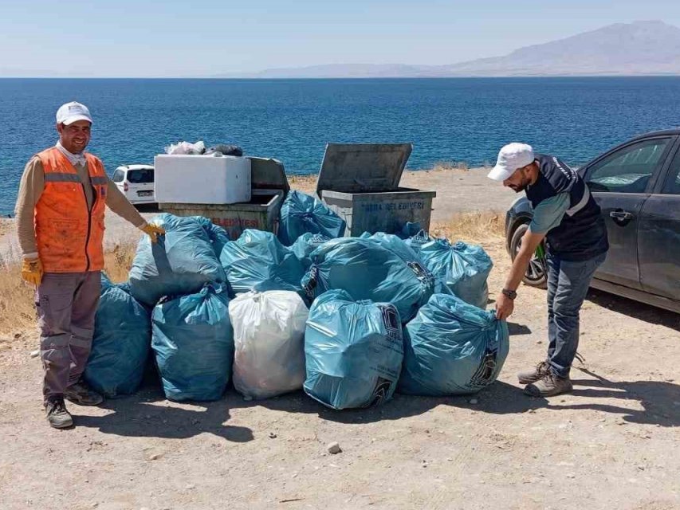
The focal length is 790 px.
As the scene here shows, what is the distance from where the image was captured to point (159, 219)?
581cm

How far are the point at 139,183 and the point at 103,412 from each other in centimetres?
1697

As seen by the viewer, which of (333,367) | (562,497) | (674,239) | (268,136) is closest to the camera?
(562,497)

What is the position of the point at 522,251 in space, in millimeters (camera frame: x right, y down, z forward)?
(1074, -21, 4657)

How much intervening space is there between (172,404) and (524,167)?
2.63m

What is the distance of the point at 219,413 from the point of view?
482cm

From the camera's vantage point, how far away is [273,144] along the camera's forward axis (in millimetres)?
53831

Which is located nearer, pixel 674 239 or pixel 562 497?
pixel 562 497

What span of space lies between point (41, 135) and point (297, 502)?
220 ft

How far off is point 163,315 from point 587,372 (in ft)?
9.59

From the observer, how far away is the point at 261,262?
18.1 feet

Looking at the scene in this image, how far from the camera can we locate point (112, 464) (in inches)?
165

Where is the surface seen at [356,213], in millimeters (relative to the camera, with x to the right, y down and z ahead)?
(157, -389, 7441)

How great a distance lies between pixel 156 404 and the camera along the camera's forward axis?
4.98m

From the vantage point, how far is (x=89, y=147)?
54.5 meters

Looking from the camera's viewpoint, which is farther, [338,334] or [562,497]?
[338,334]

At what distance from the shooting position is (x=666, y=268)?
5993mm

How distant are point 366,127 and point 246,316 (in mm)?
68494

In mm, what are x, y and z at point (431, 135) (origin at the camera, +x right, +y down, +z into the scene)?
(6969, -9078, 60032)

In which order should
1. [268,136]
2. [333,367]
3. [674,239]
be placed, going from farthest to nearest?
1. [268,136]
2. [674,239]
3. [333,367]

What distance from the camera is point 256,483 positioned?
3.97m

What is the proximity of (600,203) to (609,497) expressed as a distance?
3.45m

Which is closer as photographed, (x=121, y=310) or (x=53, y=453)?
(x=53, y=453)
